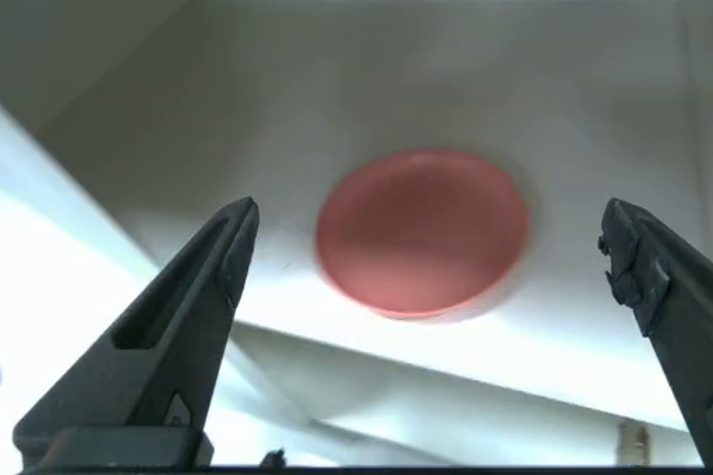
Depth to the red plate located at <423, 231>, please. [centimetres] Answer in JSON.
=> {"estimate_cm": 36.0}
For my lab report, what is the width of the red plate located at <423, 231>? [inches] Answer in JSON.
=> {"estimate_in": 6.7}
